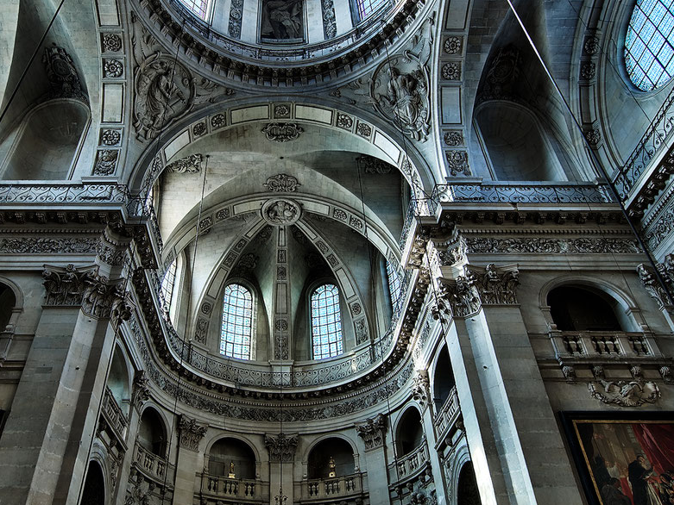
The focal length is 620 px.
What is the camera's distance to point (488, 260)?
16058 mm

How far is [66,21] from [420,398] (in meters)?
15.3

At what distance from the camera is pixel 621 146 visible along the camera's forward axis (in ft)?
57.3

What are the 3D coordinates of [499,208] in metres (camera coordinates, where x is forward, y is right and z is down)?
(16.62, 4.08, -1.20)

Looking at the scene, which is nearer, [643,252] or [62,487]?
[62,487]

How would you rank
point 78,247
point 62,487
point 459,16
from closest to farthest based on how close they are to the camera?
1. point 62,487
2. point 78,247
3. point 459,16

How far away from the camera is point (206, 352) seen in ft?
76.4

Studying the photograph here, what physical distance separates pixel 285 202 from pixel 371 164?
3.74m

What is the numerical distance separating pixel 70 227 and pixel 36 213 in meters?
0.90

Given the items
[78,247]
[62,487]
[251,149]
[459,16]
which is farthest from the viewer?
[251,149]

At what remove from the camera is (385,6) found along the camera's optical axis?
20.6 m

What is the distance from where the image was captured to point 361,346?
23904 millimetres

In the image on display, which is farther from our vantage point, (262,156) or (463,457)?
(262,156)

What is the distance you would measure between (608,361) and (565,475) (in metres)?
3.01

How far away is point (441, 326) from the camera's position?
659 inches

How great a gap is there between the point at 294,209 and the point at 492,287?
11.3 meters

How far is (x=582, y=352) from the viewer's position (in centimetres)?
1471

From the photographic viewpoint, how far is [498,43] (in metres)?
19.3

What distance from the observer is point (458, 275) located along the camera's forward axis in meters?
16.1

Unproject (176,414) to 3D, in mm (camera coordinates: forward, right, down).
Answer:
(20853, -5576, 5410)

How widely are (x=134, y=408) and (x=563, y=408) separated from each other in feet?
38.8

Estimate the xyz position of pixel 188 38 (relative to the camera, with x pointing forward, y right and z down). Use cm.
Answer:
(1870, -472, -672)
